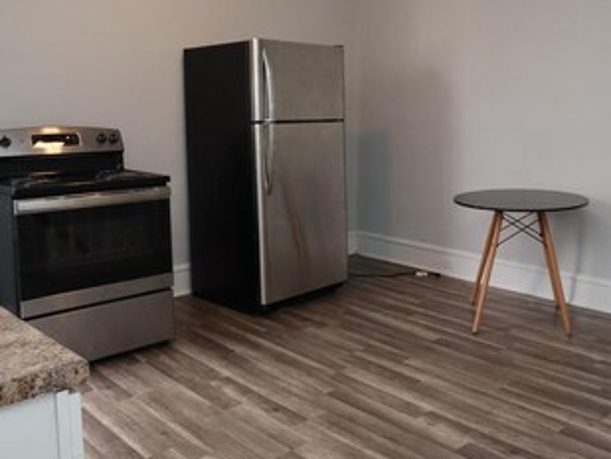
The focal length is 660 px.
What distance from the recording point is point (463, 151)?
14.5ft

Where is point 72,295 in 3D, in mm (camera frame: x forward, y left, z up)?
(3296, 1057, -291)

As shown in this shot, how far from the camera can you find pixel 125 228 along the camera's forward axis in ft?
11.2

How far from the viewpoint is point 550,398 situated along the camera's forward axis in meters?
2.81

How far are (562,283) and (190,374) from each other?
2.25 meters

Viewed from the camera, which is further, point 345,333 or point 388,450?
point 345,333

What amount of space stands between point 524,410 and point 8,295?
2.35 m

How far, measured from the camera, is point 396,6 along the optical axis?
471 cm

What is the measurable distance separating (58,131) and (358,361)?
194 centimetres

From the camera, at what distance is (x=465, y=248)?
4.55m

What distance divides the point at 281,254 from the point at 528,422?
1.81m

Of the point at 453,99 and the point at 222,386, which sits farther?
the point at 453,99

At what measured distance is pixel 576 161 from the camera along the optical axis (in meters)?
3.80

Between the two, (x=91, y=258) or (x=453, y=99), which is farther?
(x=453, y=99)

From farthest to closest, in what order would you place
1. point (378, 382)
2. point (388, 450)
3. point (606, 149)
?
point (606, 149), point (378, 382), point (388, 450)

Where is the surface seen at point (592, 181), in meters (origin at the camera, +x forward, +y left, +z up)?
(3.74, -1.70, 0.28)

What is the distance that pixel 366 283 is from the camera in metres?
4.57

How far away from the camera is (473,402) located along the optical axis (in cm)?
282

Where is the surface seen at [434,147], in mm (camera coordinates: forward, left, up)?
(4635, -925, 588)

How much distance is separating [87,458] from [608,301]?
2.83 meters

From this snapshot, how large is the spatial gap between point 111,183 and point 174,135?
990mm

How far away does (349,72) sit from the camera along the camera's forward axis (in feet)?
16.7

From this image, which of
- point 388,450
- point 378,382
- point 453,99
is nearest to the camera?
point 388,450
